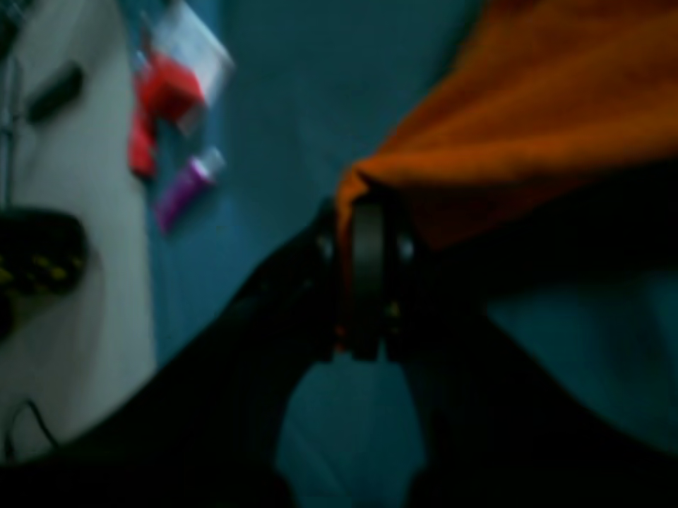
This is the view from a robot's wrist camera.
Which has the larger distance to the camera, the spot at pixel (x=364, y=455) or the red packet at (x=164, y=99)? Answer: red packet at (x=164, y=99)
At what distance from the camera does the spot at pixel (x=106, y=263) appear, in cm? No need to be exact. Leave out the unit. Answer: 36
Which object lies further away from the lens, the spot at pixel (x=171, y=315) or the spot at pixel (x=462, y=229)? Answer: spot at pixel (x=171, y=315)
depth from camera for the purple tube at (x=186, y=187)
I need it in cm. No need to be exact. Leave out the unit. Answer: 27
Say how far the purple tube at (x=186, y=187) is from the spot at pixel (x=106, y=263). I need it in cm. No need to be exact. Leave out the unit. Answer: 15
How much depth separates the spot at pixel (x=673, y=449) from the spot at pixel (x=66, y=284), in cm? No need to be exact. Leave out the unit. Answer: 26
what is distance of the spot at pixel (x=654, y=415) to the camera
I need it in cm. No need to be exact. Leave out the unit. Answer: 12
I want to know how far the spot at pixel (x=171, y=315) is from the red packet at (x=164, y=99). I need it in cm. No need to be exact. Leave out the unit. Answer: 16
